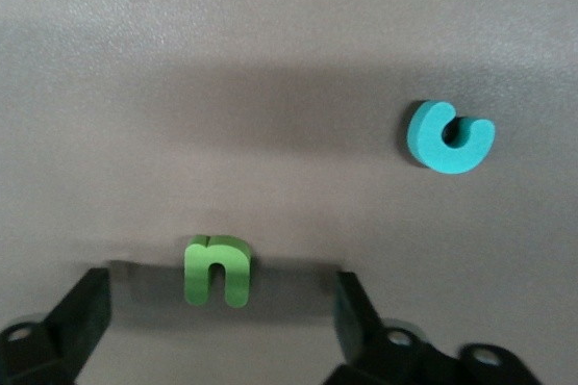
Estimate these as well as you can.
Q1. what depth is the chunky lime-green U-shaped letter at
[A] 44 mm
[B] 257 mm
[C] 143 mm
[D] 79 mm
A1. [C]

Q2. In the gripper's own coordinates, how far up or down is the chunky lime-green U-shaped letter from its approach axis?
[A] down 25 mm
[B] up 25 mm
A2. [B]

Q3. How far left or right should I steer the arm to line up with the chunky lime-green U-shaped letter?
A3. left 4 mm

